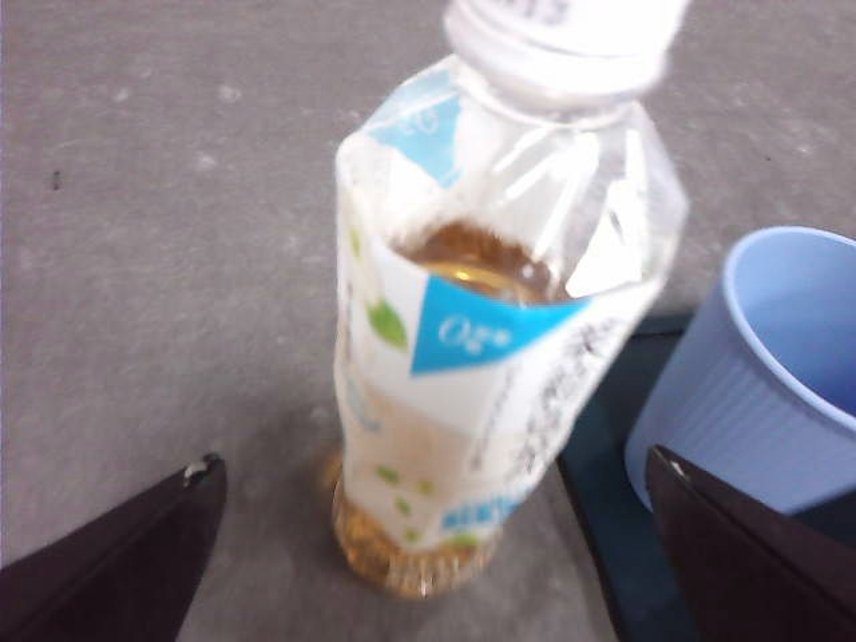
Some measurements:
Looking at a see-through print of this image from the printed side, is the bottle near <512, 203> to the right or left of the cup near <753, 397>? Answer: left
Suppose a laser rangefinder on the camera measures both. Which reflection returns later, the bottle near <512, 203> or the cup near <753, 397>? Answer: the cup
With only the camera's flash as light, would the bottle near <512, 203> receive less flash light than the cup near <753, 397>? Answer: no
A pointer held at the cup near <753, 397> should indicate the bottle near <512, 203>. Which way in the image does it aim horizontally, left or right? Answer: left
